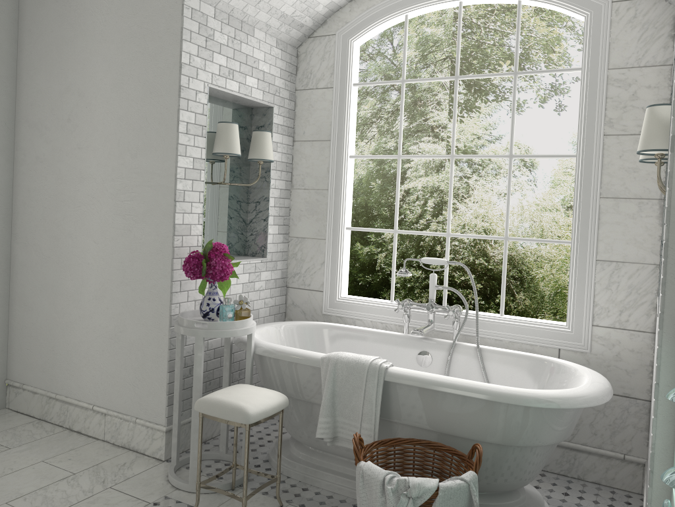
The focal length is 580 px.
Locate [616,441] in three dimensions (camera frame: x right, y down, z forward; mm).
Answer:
(1616, 1228, 3381)

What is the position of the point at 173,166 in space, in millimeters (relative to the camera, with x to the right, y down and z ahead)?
(-961, -363, 3413)

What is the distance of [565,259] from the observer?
830 centimetres

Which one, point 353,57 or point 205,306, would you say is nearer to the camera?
point 205,306

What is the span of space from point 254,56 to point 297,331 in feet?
6.17

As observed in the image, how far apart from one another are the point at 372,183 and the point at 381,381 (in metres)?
7.07

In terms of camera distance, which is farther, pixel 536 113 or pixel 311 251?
pixel 536 113

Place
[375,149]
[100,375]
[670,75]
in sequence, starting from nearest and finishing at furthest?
1. [670,75]
2. [100,375]
3. [375,149]

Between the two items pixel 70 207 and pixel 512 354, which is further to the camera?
pixel 70 207

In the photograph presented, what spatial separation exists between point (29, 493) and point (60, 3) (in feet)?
9.86

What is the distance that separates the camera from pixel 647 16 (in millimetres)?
3301

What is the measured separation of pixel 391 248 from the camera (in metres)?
9.60

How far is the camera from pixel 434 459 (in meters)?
2.69

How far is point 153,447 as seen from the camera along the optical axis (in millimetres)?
3490

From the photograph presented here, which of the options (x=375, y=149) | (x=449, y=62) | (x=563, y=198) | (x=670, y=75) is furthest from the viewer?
(x=375, y=149)

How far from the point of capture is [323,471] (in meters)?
3.23

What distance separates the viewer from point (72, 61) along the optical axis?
384 cm

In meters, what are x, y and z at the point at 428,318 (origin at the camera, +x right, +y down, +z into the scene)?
(0.59, 0.57, 3.75)

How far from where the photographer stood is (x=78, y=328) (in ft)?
12.5

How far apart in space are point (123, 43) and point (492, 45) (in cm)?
655

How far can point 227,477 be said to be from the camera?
3.29 meters

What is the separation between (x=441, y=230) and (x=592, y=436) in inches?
231

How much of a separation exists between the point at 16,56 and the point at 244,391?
2.97 metres
